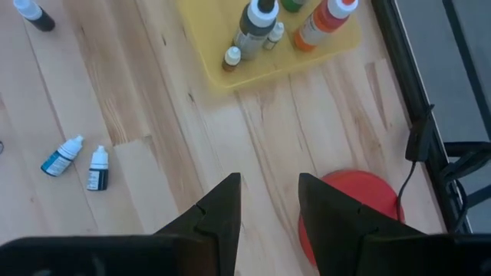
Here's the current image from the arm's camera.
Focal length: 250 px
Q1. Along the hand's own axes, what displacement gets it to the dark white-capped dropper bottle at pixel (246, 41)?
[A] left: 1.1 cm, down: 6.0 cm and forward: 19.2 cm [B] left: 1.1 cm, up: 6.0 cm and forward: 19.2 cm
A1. B

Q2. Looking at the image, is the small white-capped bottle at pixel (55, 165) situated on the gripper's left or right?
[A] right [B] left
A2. B

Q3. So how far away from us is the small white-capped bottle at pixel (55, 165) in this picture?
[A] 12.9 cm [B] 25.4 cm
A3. B

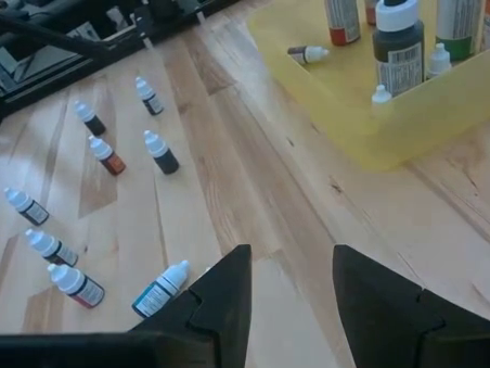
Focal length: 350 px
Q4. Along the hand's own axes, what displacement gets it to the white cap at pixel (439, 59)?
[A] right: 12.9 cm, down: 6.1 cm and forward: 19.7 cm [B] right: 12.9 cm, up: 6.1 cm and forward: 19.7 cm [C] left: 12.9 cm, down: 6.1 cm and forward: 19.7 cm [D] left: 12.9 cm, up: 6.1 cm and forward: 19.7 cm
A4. B

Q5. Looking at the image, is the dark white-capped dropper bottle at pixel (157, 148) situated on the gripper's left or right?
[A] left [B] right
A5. A

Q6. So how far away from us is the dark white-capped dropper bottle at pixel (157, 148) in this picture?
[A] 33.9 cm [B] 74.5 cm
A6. A

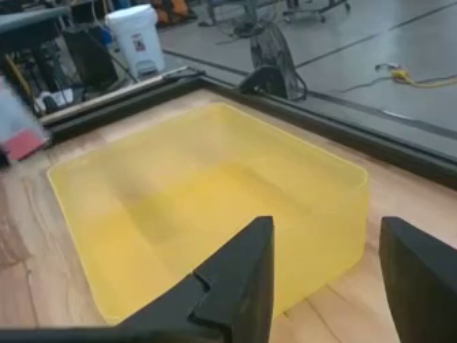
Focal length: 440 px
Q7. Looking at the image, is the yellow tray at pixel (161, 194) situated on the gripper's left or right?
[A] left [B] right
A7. A

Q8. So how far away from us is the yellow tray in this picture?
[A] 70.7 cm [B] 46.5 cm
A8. B

